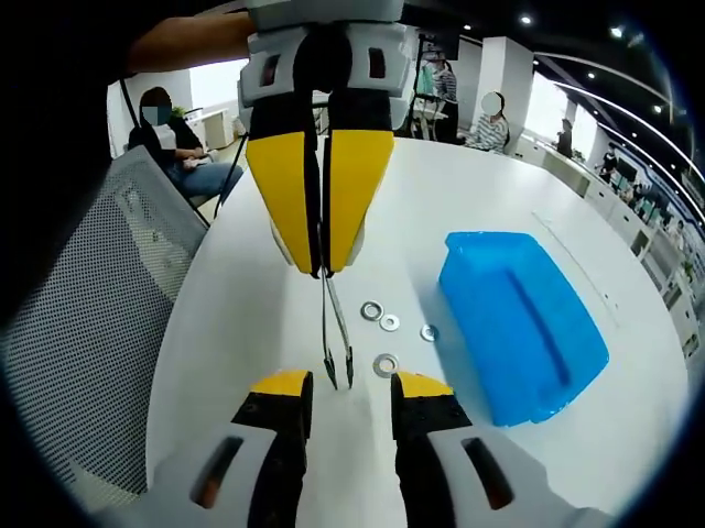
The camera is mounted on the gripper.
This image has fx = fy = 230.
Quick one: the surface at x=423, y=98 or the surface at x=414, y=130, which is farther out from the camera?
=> The surface at x=414, y=130.
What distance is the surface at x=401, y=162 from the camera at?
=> ~471 millimetres.
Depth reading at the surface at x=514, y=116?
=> ~2671 millimetres.
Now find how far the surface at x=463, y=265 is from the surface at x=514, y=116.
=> ~4586 millimetres.
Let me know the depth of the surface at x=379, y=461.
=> ~108 millimetres.
